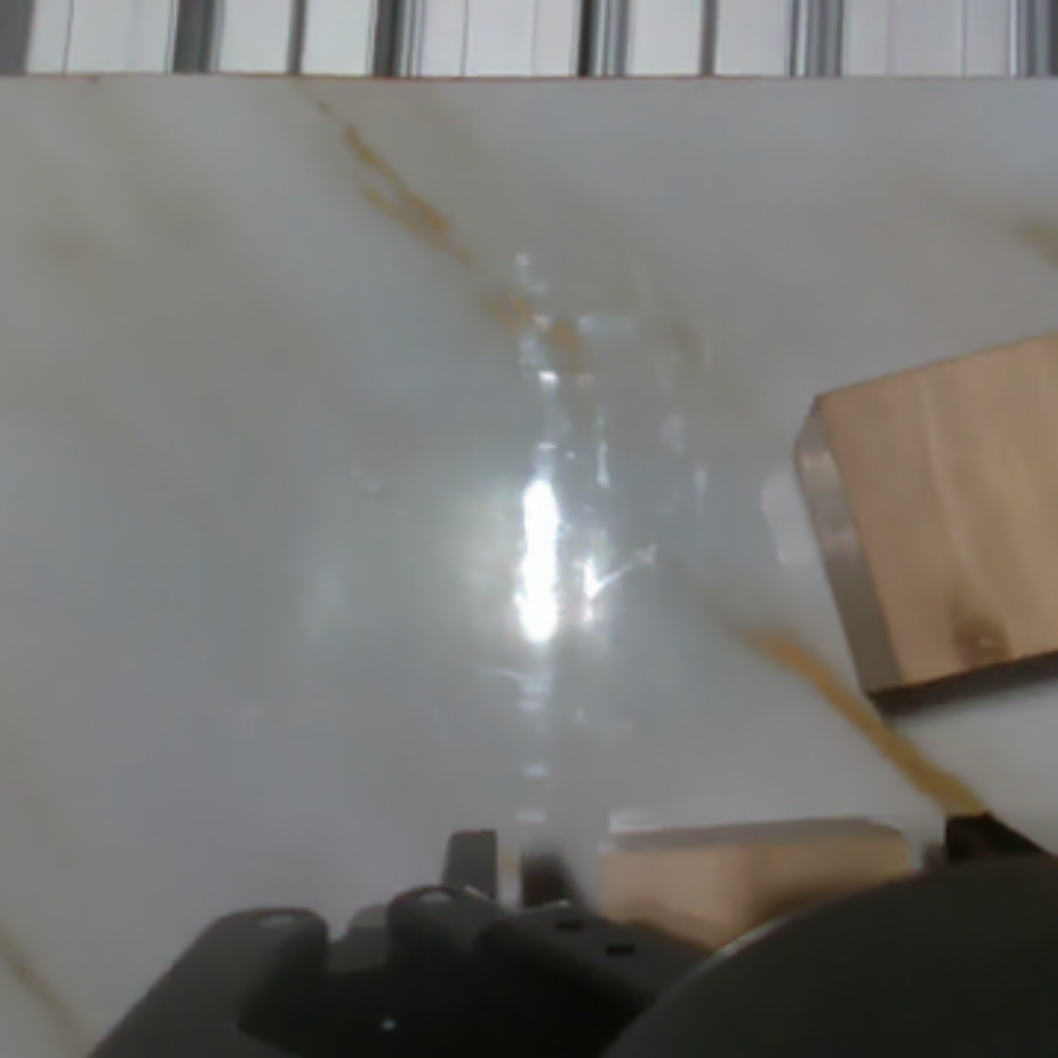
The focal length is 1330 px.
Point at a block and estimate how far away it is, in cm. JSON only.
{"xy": [991, 499], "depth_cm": 21.5}
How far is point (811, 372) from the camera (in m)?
0.269
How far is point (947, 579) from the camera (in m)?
0.214
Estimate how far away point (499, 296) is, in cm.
27.9
